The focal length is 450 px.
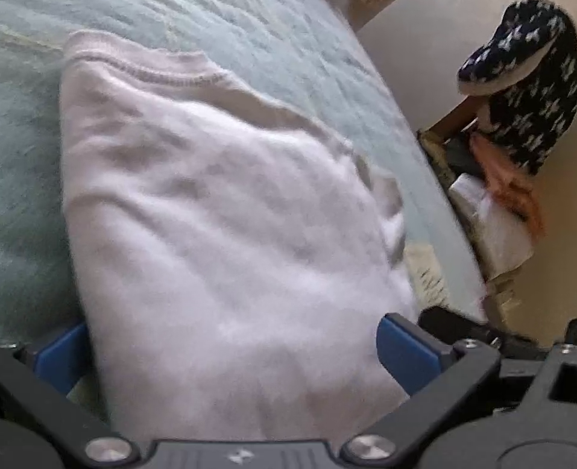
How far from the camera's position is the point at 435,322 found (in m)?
0.21

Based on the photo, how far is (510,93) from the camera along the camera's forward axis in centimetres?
104.8

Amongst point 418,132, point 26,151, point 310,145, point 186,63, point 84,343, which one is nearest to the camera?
point 84,343

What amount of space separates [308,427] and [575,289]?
1.38m

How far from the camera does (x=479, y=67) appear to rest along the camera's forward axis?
3.368 feet

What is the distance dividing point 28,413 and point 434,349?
93mm

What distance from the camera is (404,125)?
57.9 centimetres

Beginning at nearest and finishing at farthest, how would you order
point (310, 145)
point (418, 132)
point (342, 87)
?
point (310, 145)
point (342, 87)
point (418, 132)

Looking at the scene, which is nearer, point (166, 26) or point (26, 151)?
point (26, 151)

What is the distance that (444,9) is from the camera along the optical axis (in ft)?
5.01

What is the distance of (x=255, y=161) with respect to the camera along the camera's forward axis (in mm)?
206

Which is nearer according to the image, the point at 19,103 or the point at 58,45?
the point at 19,103

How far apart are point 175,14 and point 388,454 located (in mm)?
297

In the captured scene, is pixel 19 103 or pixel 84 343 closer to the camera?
pixel 84 343

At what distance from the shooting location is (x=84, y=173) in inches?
5.60

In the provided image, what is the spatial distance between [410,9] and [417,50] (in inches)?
8.14

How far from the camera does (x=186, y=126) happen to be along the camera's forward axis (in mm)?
180

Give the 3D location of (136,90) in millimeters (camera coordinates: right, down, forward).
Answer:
(-61, -58, 169)

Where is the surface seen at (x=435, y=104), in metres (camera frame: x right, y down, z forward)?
(0.545, -0.467, 1.549)

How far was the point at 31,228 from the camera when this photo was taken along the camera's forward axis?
0.451 feet

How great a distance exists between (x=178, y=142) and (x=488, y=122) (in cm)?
114.8

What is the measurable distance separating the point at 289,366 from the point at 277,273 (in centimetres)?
4.0

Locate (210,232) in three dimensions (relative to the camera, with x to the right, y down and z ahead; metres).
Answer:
(-0.029, 0.000, 0.166)
